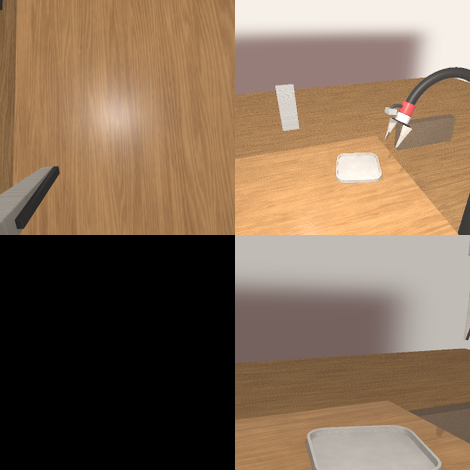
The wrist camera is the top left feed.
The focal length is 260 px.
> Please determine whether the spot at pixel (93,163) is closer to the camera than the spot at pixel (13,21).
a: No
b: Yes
b
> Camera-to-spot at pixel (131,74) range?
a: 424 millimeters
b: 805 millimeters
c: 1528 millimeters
a
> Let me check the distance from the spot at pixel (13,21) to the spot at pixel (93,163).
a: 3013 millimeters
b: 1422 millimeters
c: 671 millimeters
b
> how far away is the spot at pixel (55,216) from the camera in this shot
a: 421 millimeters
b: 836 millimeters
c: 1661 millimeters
a
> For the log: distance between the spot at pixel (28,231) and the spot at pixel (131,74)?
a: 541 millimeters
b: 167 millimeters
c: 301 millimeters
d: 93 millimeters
c
